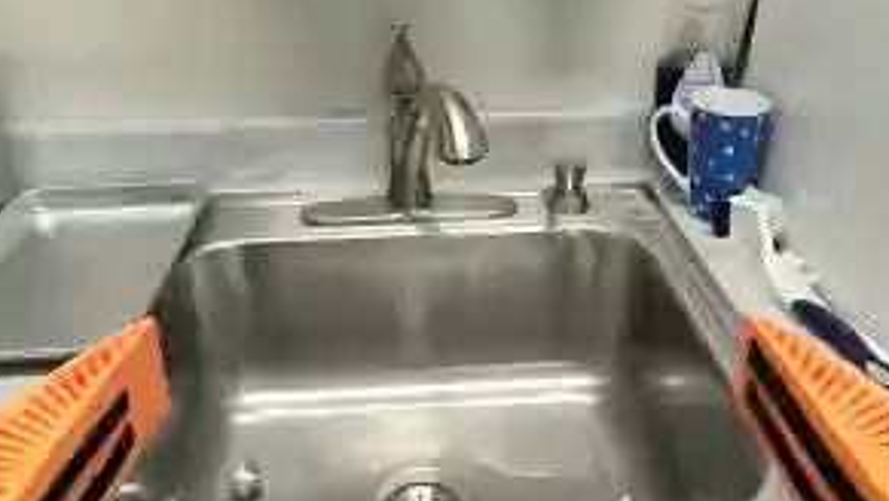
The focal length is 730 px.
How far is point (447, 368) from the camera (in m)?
0.903
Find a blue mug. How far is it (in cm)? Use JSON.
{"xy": [725, 117], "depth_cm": 80.4}
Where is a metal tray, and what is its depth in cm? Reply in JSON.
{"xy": [65, 264], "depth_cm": 79.9}
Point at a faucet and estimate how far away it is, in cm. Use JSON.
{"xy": [432, 117], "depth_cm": 67.6}
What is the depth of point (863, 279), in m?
0.675
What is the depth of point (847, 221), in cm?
69.7
